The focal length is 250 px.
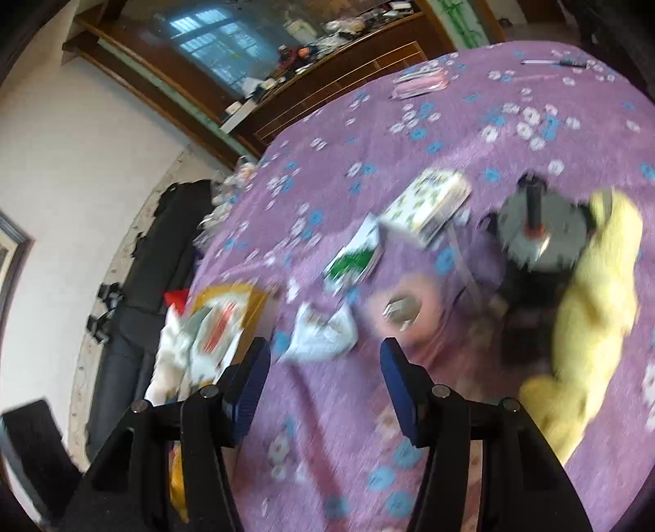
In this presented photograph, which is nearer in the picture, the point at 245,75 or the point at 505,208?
the point at 505,208

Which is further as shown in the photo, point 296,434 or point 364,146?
point 364,146

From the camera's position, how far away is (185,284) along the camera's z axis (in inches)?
44.67

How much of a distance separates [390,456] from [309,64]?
4.086 feet

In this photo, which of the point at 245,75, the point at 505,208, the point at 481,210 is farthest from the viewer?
the point at 245,75

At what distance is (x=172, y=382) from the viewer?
253mm

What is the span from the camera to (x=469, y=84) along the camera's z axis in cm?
25.7

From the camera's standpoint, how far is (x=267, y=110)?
105.4 cm

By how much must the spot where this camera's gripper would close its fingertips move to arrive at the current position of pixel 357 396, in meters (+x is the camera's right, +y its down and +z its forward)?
(0.023, 0.050, 0.039)

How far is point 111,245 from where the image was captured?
1.04 metres

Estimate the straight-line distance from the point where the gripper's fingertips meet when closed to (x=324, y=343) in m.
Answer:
0.06

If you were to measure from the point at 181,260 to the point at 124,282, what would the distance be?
360mm

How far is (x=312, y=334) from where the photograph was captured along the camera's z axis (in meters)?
0.19

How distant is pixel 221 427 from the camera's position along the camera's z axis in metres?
0.07

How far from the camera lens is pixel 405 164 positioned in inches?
10.24

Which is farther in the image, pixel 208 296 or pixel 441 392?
pixel 208 296

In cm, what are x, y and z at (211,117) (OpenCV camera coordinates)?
(-65.5, -91.8, 113.0)

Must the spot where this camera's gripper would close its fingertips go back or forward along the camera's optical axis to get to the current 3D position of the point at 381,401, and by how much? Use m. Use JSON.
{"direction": "forward", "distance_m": 0.026}

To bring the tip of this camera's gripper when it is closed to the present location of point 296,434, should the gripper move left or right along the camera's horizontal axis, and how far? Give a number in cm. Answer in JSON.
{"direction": "left", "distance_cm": 2.5}

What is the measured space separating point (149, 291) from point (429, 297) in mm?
1281

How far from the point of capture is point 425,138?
10.26 inches

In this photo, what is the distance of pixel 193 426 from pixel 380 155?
333mm

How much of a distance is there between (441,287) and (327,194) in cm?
21.3

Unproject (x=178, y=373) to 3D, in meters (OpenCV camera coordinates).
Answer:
(-0.185, 0.121, 0.263)

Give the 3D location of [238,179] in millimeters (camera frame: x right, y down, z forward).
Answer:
(-426, -480, 1122)

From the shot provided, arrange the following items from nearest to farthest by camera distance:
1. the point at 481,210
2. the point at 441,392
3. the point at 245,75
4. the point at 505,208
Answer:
1. the point at 441,392
2. the point at 505,208
3. the point at 481,210
4. the point at 245,75

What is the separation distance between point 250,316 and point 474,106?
37.9cm
